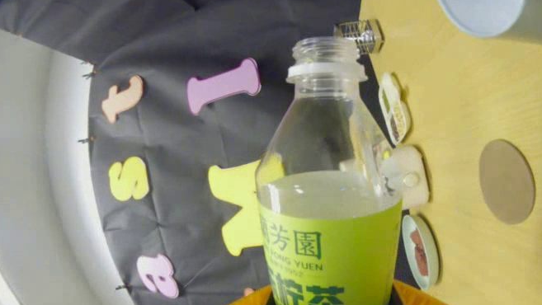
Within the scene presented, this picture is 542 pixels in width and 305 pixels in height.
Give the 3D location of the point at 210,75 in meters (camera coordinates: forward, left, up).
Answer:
(0.937, 0.236, 0.327)

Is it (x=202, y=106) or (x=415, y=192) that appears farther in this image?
(x=202, y=106)

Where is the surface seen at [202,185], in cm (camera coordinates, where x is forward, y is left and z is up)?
(91.9, 24.8, -12.9)

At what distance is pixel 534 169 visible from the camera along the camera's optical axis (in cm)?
15.2

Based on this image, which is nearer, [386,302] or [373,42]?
[386,302]

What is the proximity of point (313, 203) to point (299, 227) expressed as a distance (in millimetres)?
11

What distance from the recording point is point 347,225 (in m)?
0.083

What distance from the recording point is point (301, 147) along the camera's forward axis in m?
0.095

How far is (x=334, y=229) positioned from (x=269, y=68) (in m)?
0.857

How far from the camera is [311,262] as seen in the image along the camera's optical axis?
0.087 m

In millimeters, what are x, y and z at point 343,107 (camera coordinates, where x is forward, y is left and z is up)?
(97, -27, 20)

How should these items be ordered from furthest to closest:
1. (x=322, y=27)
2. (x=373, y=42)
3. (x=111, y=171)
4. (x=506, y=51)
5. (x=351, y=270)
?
(x=111, y=171), (x=322, y=27), (x=373, y=42), (x=506, y=51), (x=351, y=270)

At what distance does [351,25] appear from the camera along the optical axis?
543 millimetres

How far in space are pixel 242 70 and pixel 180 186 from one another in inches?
20.63

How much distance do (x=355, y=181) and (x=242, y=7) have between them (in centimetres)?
107.6

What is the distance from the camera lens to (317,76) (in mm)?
101

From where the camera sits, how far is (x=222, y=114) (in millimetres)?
911

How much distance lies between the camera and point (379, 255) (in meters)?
0.087

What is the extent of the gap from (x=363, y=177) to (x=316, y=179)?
0.054ft

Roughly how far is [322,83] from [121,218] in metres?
1.252

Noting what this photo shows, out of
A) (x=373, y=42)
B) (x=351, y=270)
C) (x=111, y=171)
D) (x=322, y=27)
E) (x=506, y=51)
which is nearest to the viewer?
(x=351, y=270)

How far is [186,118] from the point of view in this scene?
3.144 ft

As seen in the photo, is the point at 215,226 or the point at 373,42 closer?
the point at 373,42
